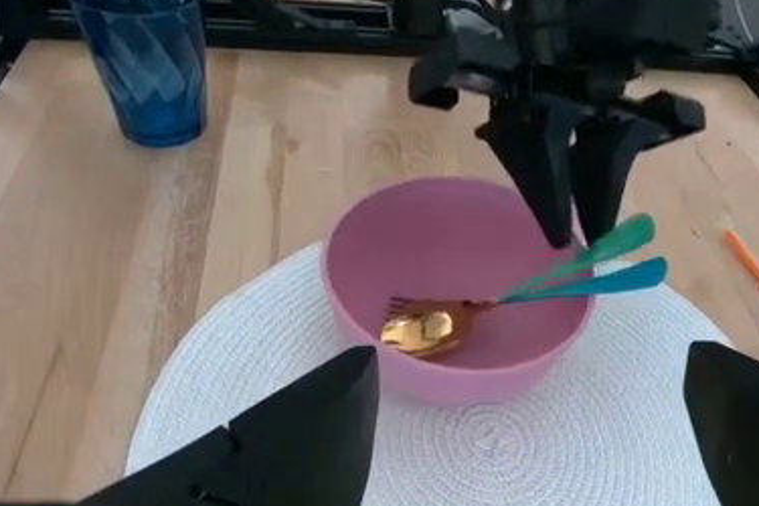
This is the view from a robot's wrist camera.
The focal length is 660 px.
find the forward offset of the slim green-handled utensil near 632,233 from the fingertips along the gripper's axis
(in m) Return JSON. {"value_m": 0.249}
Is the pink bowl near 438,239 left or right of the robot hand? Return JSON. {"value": "left"}
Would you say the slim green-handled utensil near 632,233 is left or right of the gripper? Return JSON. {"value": "right"}
